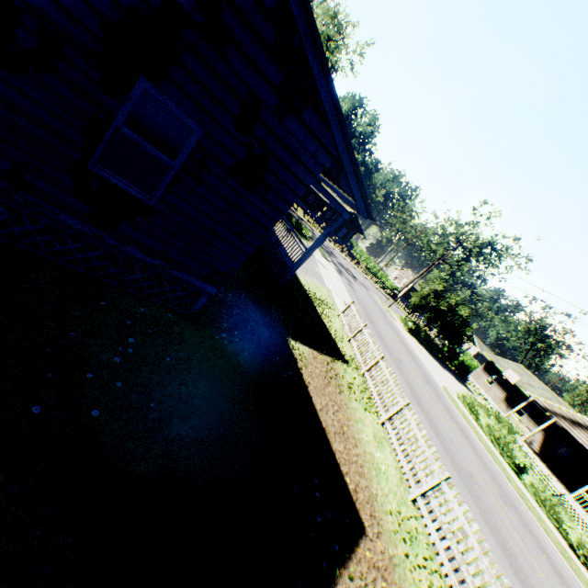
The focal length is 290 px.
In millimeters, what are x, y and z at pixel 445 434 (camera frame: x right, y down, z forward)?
(7695, 7134, 14969)

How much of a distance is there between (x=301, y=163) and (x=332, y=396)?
22.3 feet

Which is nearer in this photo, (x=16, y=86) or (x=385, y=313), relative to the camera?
(x=16, y=86)

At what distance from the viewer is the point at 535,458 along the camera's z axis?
2566 centimetres

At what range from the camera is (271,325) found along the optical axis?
9773mm

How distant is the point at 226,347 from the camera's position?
7.09 meters

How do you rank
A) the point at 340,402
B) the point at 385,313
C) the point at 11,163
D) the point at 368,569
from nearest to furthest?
1. the point at 11,163
2. the point at 368,569
3. the point at 340,402
4. the point at 385,313

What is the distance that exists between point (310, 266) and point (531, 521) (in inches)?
732

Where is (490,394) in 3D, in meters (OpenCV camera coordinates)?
(24.35, 12.49, 36.50)

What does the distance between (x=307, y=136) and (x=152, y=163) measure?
7223mm

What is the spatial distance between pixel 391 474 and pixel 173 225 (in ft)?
28.1

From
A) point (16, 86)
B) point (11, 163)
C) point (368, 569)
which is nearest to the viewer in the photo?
point (16, 86)

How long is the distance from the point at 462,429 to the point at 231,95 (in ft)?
70.7

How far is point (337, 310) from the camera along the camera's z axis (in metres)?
17.6

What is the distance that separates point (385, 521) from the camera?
21.6 ft

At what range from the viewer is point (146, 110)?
12250 mm

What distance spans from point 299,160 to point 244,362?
469cm

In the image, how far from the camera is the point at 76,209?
15.9 ft

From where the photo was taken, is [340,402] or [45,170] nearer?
[45,170]

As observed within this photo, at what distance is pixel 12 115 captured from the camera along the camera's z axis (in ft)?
12.9

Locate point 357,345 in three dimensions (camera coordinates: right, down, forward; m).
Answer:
(3.02, 2.46, 13.91)

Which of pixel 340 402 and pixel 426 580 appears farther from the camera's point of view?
pixel 340 402

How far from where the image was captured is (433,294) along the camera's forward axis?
116 feet
